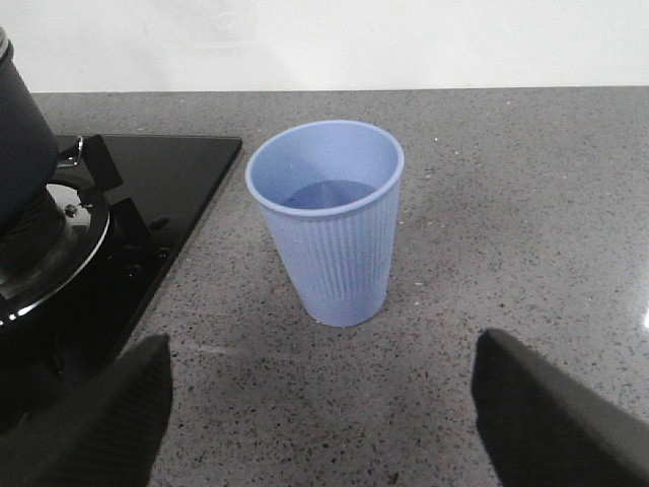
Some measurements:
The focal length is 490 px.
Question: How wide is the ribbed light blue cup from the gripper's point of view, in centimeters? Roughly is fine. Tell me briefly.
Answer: Approximately 7 cm.

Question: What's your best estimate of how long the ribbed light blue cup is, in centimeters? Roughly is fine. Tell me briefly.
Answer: It's 12 cm long.

